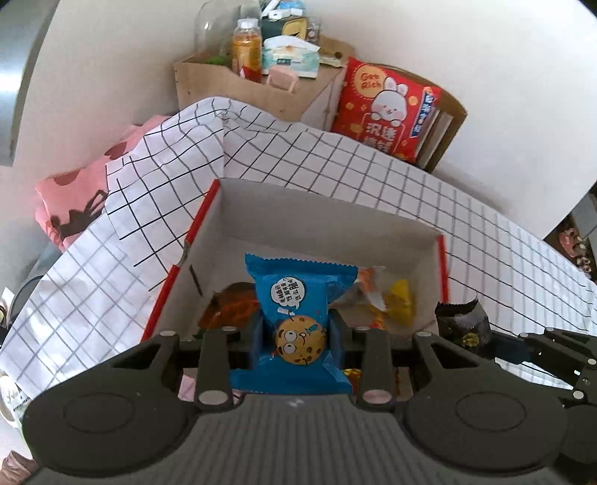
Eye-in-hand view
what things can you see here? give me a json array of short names ["black gripper", "blue snack packet", "open box with red edges", "wrapped snacks", "black packet", "checked tablecloth", "chair", "red bag with a cartoon rabbit", "cardboard box", "bottle", "tissue pack", "pink fabric item"]
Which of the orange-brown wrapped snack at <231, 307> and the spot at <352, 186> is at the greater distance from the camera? spot at <352, 186>
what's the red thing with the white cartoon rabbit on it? it's a red packaged bag resting on a chair.
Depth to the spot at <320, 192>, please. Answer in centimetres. 45.7
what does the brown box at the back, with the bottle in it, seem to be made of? cardboard
